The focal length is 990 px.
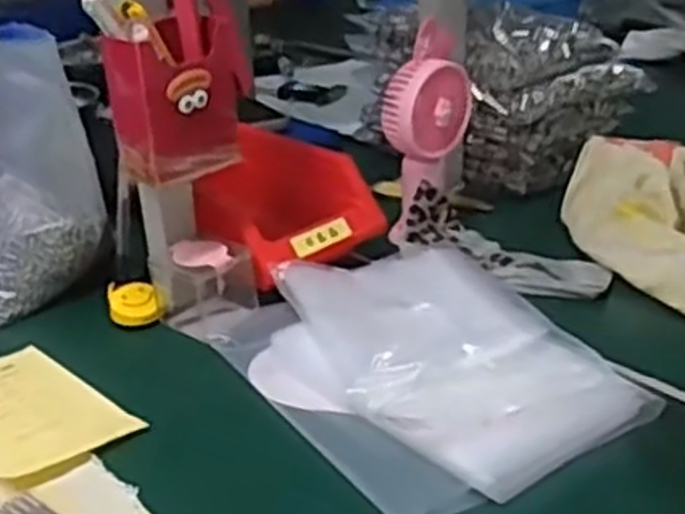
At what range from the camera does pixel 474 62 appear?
901mm

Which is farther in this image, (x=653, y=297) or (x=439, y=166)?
(x=439, y=166)

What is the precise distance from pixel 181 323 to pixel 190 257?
2.21 inches

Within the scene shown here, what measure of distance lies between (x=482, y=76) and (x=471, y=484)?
1.481 feet

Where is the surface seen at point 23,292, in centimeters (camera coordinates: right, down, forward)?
(-24.9, 2.7, 76.2)

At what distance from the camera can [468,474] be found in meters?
0.551

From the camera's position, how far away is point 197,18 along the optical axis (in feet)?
2.225

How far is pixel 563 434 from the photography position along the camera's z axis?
1.878 feet

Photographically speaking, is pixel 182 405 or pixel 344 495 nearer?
pixel 344 495

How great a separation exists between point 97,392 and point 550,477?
0.305 m

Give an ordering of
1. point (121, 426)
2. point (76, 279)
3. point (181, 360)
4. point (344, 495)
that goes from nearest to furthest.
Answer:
point (344, 495) < point (121, 426) < point (181, 360) < point (76, 279)

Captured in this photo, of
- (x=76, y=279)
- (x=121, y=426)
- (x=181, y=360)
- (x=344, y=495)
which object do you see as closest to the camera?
(x=344, y=495)

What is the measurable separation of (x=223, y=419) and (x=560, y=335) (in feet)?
0.732

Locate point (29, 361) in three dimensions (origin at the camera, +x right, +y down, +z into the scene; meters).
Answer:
(-0.228, 0.076, 0.708)

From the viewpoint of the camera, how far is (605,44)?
937mm

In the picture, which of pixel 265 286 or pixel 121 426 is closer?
pixel 121 426

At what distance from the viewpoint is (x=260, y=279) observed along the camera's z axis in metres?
0.742

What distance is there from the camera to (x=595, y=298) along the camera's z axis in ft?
2.470

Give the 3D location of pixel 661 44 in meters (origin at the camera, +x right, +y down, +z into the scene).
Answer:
(0.409, -0.271, 1.342)

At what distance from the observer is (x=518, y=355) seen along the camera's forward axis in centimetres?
63.6

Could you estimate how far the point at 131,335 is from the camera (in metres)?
0.743

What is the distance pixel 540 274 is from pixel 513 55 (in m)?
0.232

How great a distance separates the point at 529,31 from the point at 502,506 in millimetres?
516
